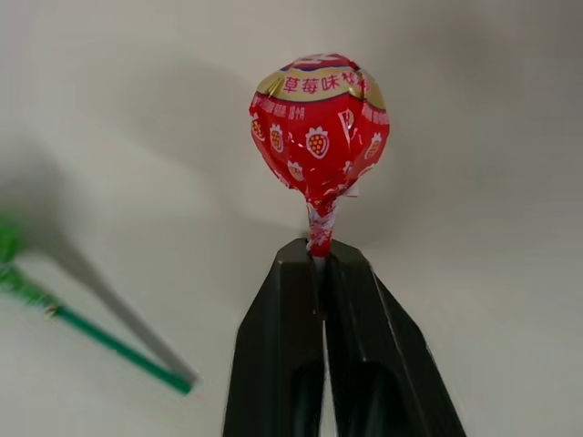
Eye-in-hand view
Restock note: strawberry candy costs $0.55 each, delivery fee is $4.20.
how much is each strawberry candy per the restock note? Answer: $0.55 each
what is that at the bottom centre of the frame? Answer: It's a pair of black gripper fingers.
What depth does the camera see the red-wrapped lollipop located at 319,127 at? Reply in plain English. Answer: From the look of it, the red-wrapped lollipop located at 319,127 is 72 millimetres from the camera.
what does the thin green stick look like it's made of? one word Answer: plastic
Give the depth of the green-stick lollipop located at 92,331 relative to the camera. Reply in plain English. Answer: Seen from the camera, the green-stick lollipop located at 92,331 lies at a depth of 122 millimetres.
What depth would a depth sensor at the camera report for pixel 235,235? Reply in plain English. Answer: Pixel 235,235 is at a depth of 107 millimetres.
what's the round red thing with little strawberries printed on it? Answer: a wrapped lollipop
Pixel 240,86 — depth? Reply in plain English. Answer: The distance between the camera and pixel 240,86 comes out to 98 millimetres.
